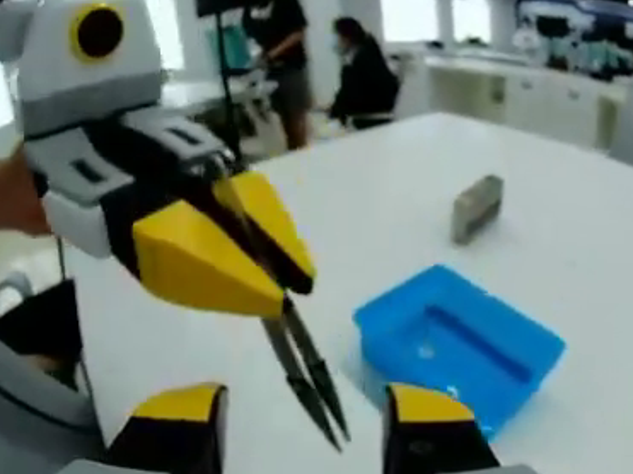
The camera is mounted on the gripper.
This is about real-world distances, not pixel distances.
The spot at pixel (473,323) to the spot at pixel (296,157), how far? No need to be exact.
25 inches
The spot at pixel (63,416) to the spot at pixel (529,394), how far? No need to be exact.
16 inches
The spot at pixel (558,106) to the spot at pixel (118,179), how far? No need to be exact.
113 inches
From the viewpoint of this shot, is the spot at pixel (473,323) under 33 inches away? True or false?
true
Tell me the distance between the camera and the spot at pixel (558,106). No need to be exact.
82 inches
